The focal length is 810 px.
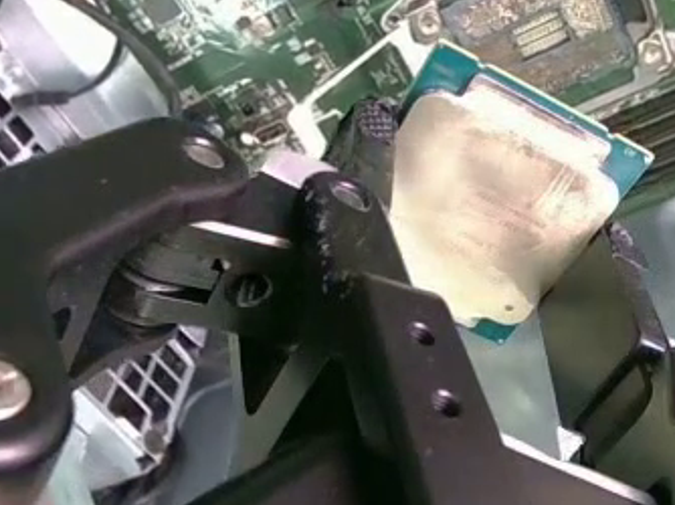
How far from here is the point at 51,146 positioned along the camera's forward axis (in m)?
0.36

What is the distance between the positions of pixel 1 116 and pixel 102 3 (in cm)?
6.7

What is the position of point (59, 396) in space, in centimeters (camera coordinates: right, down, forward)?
(-2.2, 1.2, 6.7)

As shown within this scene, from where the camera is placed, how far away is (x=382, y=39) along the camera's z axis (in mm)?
301

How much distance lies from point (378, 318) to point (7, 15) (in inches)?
11.66

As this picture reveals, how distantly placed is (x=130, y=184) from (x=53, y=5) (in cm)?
26.3

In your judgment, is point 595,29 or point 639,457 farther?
point 595,29

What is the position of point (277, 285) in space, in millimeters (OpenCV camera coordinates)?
(-8, 4, 109)

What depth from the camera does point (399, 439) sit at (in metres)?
0.07

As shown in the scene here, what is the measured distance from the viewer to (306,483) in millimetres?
72

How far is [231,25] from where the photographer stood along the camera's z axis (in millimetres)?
307

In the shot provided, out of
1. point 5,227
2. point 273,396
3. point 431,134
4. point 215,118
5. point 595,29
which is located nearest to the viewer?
point 5,227

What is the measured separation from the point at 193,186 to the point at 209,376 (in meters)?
0.32

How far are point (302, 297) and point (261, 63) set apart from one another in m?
0.23

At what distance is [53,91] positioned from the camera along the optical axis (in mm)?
341

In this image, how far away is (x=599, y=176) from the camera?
0.453 feet

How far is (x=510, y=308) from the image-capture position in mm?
157

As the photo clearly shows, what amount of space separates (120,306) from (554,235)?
80mm

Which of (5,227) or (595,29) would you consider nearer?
(5,227)

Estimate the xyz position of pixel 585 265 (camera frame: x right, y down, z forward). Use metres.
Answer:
(0.046, 0.002, 0.145)

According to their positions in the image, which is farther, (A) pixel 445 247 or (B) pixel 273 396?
(A) pixel 445 247

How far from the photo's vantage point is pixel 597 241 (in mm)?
145

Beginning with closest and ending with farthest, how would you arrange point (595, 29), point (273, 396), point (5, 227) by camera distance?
point (5, 227) → point (273, 396) → point (595, 29)
